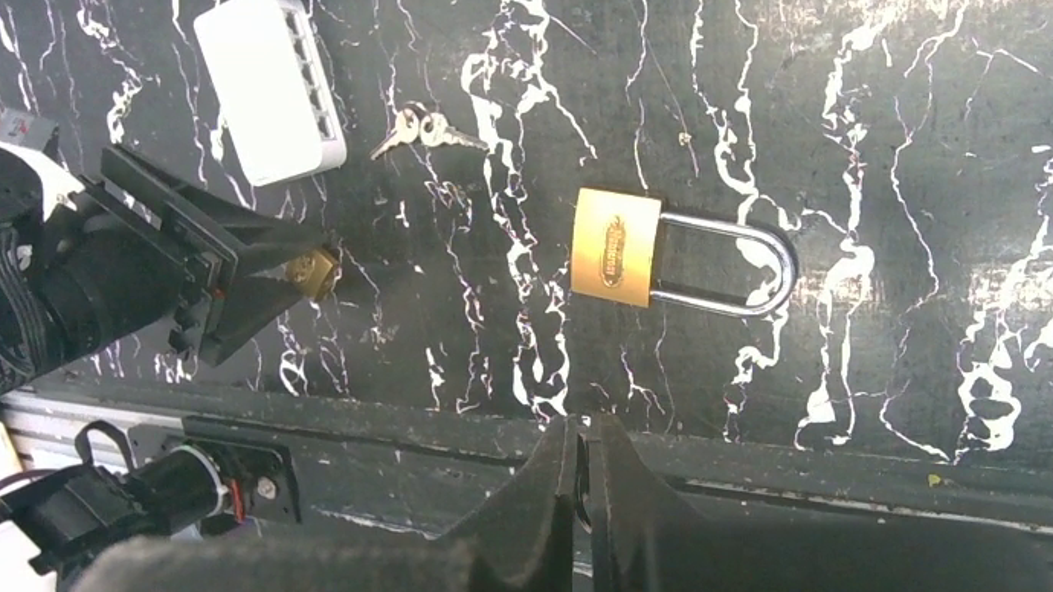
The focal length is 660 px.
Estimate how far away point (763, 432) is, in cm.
35.7
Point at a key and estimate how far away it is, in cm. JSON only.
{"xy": [438, 133], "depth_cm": 37.8}
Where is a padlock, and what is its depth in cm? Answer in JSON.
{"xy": [618, 217], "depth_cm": 33.7}
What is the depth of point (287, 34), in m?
0.377
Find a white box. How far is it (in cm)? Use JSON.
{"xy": [254, 31], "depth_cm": 38.3}
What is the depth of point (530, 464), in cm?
11.1
